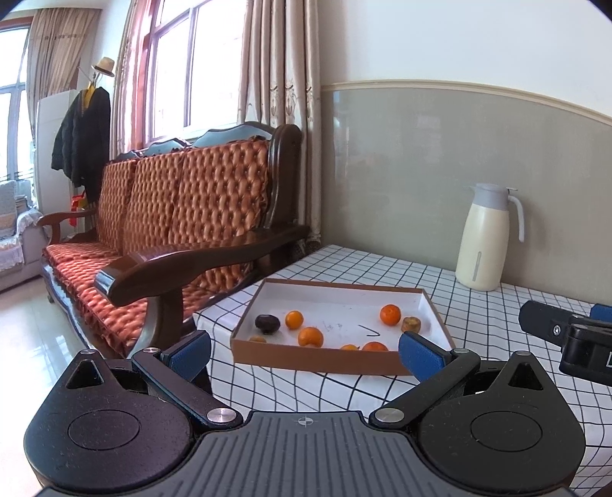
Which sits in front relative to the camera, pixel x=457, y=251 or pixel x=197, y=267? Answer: pixel x=197, y=267
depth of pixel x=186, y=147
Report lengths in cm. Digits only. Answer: 111.9
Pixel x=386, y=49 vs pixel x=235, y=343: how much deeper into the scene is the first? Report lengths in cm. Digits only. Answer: 31.9
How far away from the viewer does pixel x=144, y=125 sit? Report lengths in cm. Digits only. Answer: 163.3
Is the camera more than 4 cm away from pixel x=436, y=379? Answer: yes
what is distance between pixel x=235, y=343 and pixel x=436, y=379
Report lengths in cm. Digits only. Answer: 35.5
